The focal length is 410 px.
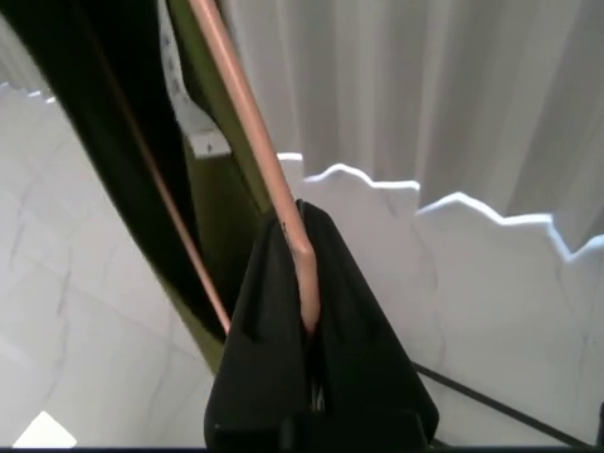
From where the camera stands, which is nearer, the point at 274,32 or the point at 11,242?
the point at 274,32

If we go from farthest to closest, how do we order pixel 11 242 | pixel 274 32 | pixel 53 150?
pixel 53 150
pixel 11 242
pixel 274 32

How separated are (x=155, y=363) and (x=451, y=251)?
92.7 centimetres

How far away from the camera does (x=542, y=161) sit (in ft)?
3.66

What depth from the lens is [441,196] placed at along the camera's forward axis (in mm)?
1350

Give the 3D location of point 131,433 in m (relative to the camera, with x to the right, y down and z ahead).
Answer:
(-0.442, 0.539, 1.007)

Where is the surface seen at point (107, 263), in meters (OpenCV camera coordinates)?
(-0.692, 0.132, 1.379)

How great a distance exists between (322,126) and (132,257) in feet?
2.62

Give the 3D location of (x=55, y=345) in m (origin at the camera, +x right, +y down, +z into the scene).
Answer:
(-0.767, 0.372, 1.186)

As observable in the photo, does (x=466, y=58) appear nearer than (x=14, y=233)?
Yes

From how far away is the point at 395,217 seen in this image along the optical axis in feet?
4.48

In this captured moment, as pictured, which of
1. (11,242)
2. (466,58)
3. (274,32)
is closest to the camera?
(466,58)

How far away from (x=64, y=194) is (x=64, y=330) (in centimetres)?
67.9

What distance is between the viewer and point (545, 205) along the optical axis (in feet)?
4.00

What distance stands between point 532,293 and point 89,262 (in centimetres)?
140.0

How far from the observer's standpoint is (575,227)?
116.9cm

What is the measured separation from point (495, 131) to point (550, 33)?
0.27m

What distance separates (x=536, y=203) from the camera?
122.3 centimetres

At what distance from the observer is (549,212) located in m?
1.24

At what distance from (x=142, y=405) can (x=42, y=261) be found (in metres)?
0.74

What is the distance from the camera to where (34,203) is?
1.61 meters

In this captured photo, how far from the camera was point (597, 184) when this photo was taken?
106.8 cm

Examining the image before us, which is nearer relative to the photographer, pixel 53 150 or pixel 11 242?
pixel 11 242
